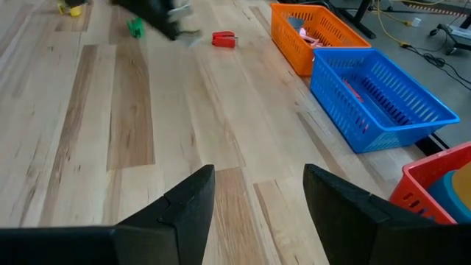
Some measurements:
### how far from the orange basket at (324, 26) are the gripper tips right now
42.0 centimetres

### sideways move needed to align with the red basket at (427, 169)?
16.2 centimetres right

### remaining gripper advance to the red basket at (427, 169)?
9.7 centimetres

